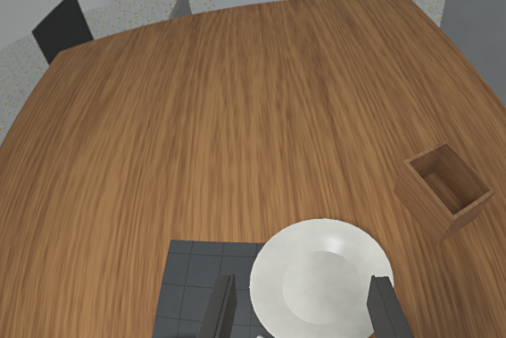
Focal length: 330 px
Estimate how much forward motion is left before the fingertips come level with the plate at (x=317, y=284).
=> about 17.7 centimeters
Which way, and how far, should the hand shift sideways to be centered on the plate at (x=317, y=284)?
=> 2.3 centimeters to the right
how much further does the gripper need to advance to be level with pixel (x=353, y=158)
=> about 33.6 centimeters
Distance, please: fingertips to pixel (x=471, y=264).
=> about 31.4 centimeters
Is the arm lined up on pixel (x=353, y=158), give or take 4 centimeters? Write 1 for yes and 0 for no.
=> 0
